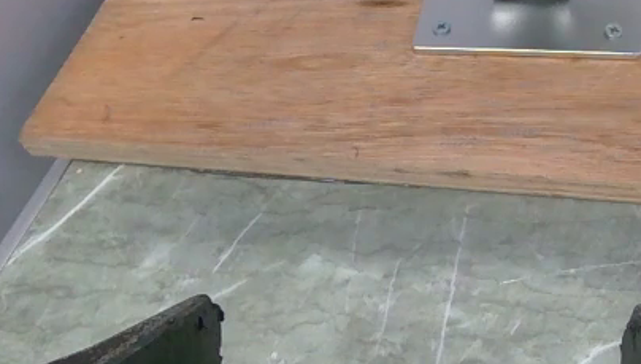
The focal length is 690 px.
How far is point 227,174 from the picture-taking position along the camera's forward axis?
0.311 meters

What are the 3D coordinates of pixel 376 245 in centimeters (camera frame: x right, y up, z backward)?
(2.3, -2.5, -26.9)

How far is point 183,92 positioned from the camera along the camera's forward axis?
1.079 ft

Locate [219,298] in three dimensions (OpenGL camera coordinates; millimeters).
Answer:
(-38, -45, -274)

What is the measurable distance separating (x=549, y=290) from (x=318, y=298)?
0.285ft

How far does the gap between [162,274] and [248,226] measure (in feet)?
0.125

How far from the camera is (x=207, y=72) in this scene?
1.092ft

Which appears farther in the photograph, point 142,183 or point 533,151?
point 142,183

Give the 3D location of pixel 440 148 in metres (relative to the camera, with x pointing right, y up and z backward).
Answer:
(0.048, 0.013, -0.273)

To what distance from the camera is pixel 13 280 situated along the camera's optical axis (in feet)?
1.006

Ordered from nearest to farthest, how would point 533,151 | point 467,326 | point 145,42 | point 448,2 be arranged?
point 467,326, point 533,151, point 448,2, point 145,42

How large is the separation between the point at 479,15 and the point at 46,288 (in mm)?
217

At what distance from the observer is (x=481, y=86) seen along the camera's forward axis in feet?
0.938

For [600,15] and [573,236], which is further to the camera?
[600,15]

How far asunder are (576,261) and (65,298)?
0.202 m

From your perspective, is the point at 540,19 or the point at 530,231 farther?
the point at 540,19

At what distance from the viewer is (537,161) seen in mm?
257

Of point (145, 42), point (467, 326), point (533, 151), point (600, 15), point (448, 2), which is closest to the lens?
point (467, 326)

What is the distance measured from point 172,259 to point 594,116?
0.180 m

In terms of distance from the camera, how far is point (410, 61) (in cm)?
30.5

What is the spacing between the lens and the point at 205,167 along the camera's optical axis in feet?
1.021

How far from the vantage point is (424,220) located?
0.886 ft
